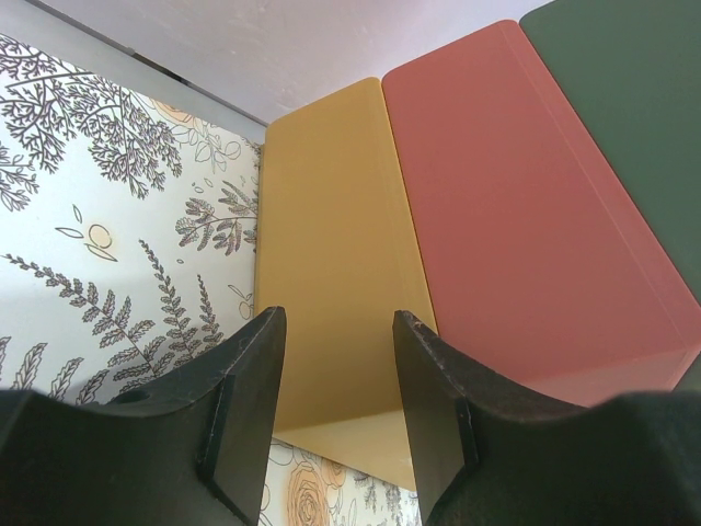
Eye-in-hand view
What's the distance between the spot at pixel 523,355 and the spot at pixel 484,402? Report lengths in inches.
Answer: 3 in
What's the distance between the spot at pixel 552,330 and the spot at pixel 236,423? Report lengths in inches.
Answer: 4 in
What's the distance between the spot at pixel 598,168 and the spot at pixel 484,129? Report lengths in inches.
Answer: 2 in
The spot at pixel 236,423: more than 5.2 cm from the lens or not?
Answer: Yep
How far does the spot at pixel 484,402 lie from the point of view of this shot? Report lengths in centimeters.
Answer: 7 cm
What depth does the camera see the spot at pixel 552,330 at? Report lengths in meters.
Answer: 0.13 m
